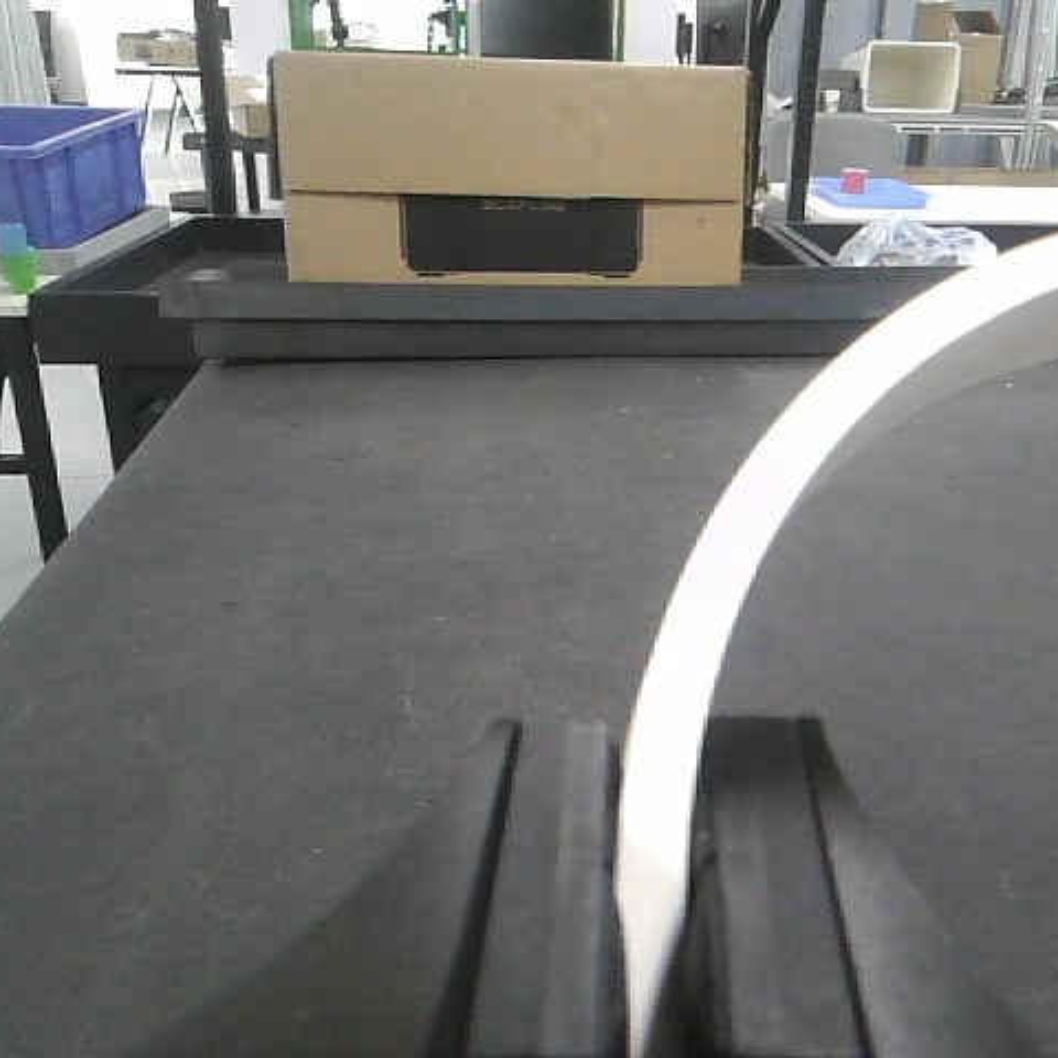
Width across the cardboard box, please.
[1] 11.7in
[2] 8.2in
2
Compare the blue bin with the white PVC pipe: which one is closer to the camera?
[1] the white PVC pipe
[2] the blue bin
1
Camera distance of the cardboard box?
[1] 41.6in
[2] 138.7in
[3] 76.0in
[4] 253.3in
1
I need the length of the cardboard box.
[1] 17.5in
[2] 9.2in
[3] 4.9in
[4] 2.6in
1
